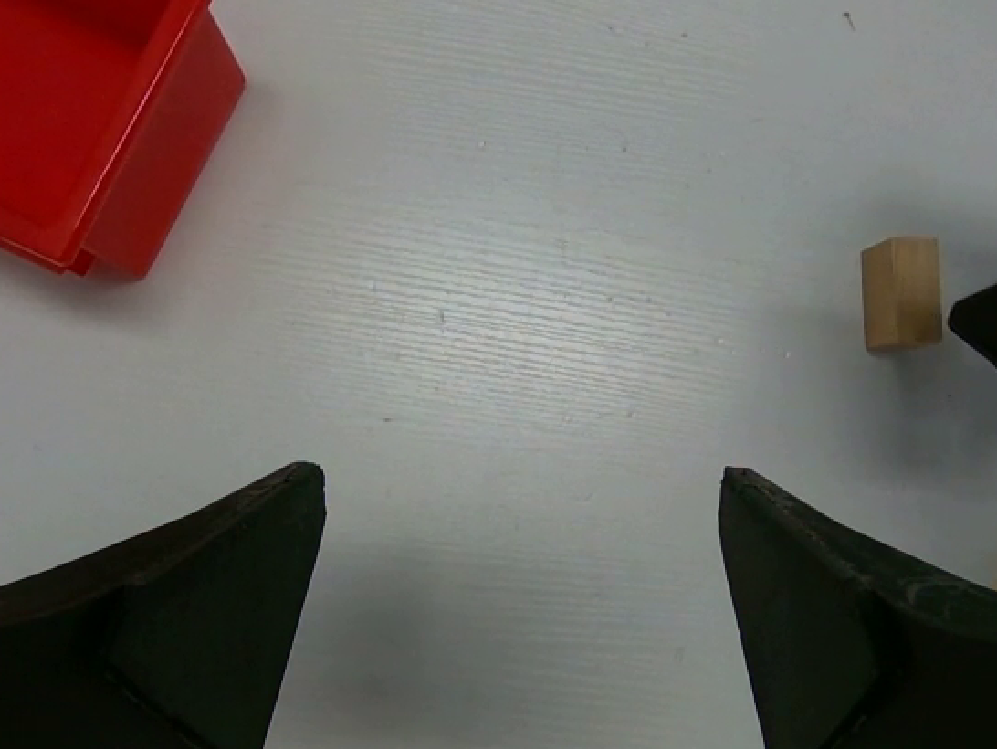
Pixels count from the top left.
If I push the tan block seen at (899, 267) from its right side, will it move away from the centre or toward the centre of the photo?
toward the centre
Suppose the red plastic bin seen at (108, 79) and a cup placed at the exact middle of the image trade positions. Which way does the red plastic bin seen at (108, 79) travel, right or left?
right
